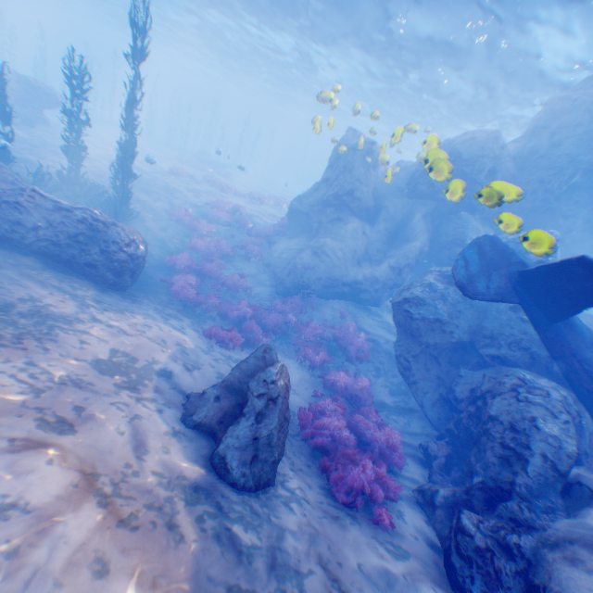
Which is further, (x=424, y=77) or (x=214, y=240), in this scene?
(x=424, y=77)

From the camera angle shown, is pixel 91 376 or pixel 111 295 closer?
pixel 91 376

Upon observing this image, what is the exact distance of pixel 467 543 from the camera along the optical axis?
15.4 ft

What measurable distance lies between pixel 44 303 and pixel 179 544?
591 cm

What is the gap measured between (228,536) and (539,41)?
2142 centimetres

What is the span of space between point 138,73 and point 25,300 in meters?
10.8

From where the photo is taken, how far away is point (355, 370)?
462 inches

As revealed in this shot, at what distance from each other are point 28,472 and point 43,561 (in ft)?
3.03

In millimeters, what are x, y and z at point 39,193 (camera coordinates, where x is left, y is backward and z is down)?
(7554, -8711, -3035)

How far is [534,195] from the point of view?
14.6 meters

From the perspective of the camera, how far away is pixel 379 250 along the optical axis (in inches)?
614

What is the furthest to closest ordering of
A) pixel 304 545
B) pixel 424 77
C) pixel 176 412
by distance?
pixel 424 77, pixel 176 412, pixel 304 545

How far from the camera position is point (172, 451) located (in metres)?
4.58

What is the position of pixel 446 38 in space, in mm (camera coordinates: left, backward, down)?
(-8138, -16125, -14034)

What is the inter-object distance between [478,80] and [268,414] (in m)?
24.5

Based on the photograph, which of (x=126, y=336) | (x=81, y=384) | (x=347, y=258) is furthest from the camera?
(x=347, y=258)

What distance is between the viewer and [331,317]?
1376cm

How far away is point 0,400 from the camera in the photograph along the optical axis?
3666 millimetres

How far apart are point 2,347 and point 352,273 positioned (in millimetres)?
12248

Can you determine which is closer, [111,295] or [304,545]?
[304,545]

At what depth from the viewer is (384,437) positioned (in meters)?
7.88

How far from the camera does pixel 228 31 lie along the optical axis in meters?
27.9

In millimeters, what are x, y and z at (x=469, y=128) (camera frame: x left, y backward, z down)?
(-16856, -28922, -16404)
